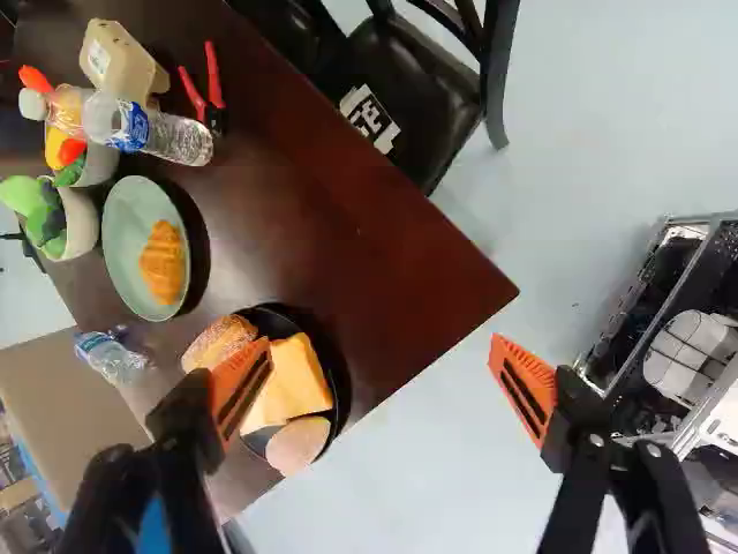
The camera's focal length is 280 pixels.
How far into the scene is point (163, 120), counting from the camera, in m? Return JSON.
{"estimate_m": 0.346}
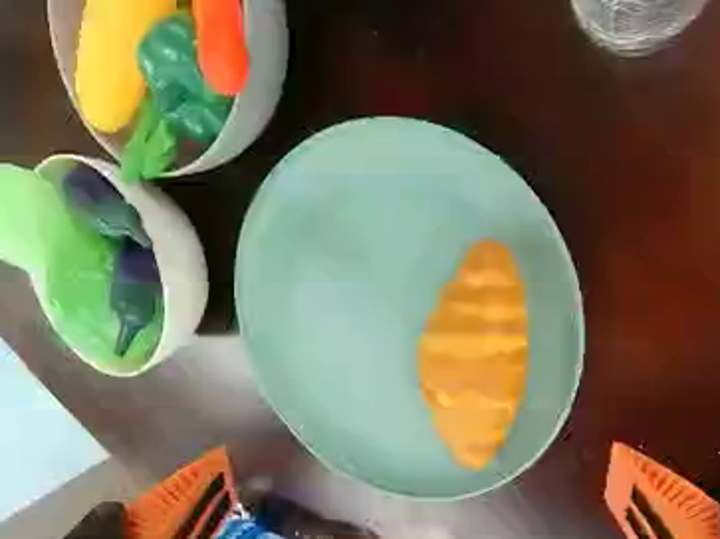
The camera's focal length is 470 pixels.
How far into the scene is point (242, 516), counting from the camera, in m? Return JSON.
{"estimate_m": 0.444}
